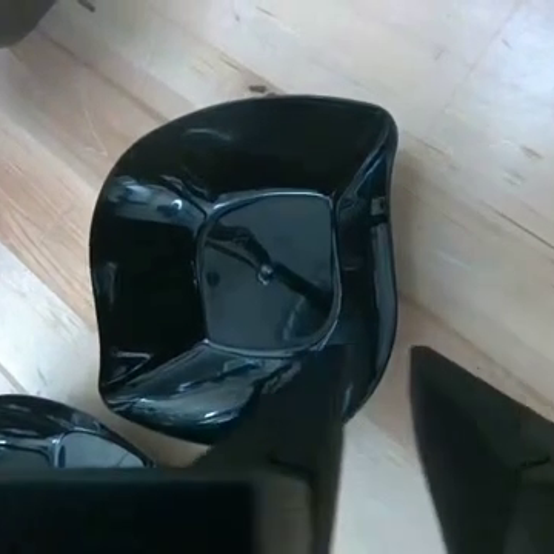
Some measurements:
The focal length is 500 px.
How far should you strafe to line up with the squarish wavy-rimmed plate located at <245, 287>? Use a full sentence.
Answer:
The left/right displacement of the squarish wavy-rimmed plate located at <245, 287> relative to the tool tip is 0.029 m to the left.
Depth estimate for the squarish wavy-rimmed plate located at <245, 287>, please. Use a full sentence.
Answer:
Looking through the camera, the squarish wavy-rimmed plate located at <245, 287> is about 0.108 m away.
